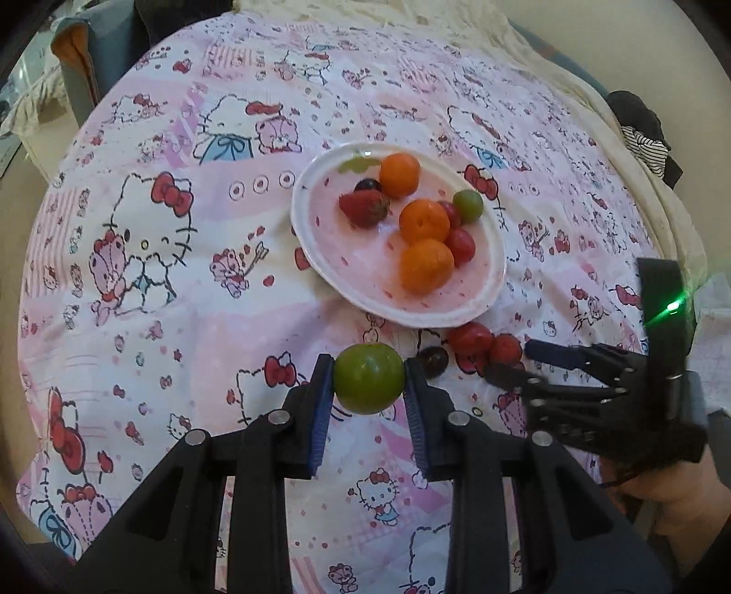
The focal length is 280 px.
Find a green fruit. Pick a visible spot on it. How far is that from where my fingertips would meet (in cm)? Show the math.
Where the fingertips would meet: at (366, 366), depth ~ 13.1 cm
Green fruit: at (369, 378), depth ~ 10.6 cm
Forward = object depth - fingertip depth = 10.6 - 13.1 = -2.5 cm
Right of the fingertips ~ 0.1 cm
Down from the fingertips ~ -0.2 cm
Total distance = sqrt(forward**2 + right**2 + down**2) = sqrt((-2.5)**2 + 0.1**2 + (-0.2)**2) = 2.5 cm
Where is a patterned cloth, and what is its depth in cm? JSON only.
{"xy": [182, 297], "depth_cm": 16.6}
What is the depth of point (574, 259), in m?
0.300
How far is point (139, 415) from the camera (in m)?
0.118
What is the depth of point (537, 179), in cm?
32.9
